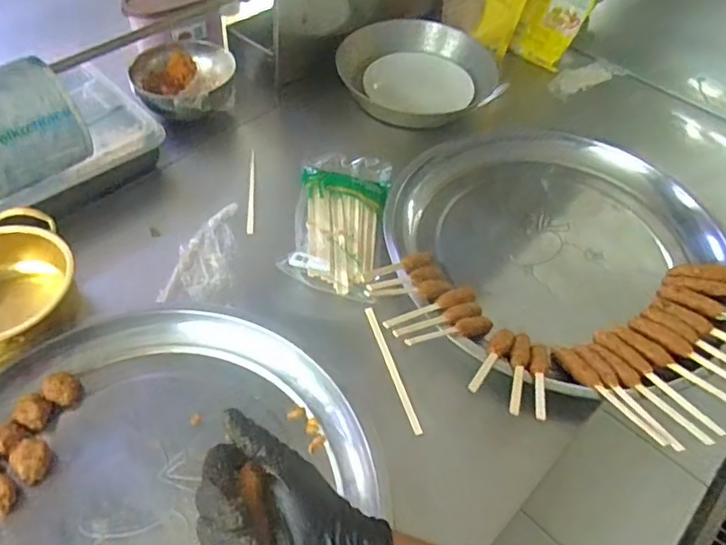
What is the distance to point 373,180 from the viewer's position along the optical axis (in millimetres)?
906

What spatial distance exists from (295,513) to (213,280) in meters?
0.46

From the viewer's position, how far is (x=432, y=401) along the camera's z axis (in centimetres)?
67.6

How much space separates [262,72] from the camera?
106.0cm

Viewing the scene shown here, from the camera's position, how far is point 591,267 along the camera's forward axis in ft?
2.77

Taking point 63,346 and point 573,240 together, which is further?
point 573,240

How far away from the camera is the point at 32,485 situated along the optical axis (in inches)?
22.86

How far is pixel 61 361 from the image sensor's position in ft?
2.14

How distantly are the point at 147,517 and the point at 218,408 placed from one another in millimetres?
133

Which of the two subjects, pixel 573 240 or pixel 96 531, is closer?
pixel 96 531

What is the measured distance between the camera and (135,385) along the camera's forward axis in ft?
2.17

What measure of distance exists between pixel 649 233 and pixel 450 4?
0.62 meters

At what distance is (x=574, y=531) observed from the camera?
5.775 feet

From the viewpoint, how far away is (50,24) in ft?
4.01

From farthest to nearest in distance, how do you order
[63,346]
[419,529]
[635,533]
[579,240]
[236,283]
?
[635,533] → [579,240] → [236,283] → [63,346] → [419,529]

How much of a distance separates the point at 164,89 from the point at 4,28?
18.46 inches

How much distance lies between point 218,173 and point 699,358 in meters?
0.71

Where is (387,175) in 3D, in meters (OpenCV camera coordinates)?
(0.038, -0.155, 0.907)

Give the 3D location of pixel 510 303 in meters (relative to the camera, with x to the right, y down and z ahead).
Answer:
(0.213, 0.045, 0.838)

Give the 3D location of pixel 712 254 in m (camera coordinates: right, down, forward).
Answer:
(0.489, -0.025, 0.820)

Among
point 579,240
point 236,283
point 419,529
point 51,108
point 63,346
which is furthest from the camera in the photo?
point 579,240

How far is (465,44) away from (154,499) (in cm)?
91.8
